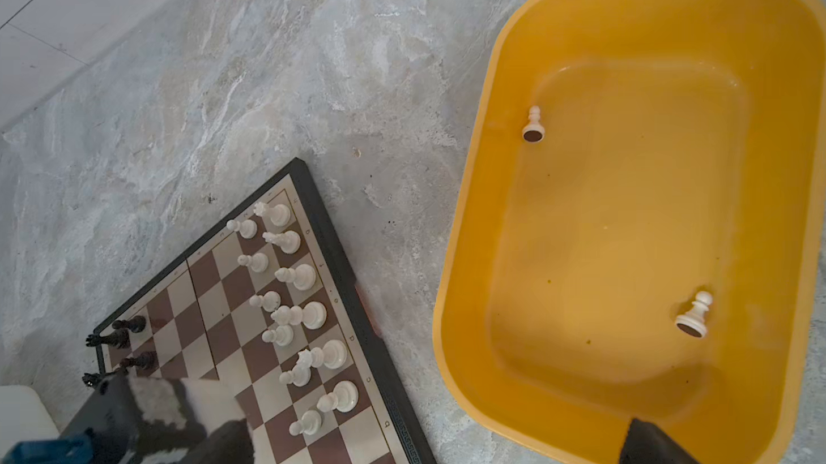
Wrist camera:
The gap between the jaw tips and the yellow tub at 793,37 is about 250 millimeters.
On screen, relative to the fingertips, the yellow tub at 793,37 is higher.
